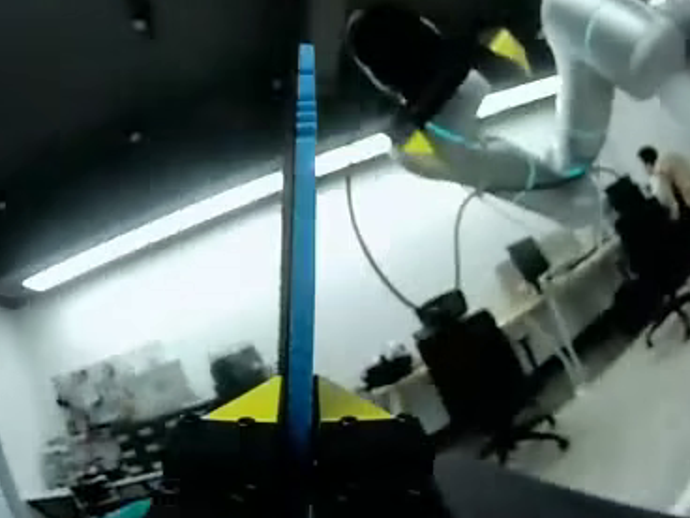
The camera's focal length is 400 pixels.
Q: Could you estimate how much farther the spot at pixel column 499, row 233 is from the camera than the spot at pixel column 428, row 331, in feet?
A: 4.7
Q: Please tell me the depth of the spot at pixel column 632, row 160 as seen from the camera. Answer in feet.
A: 12.4
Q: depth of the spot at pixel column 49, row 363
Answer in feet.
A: 9.1
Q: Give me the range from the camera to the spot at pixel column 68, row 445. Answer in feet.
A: 8.0
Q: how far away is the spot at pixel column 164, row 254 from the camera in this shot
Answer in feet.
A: 10.4
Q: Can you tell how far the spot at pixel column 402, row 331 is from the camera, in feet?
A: 10.1
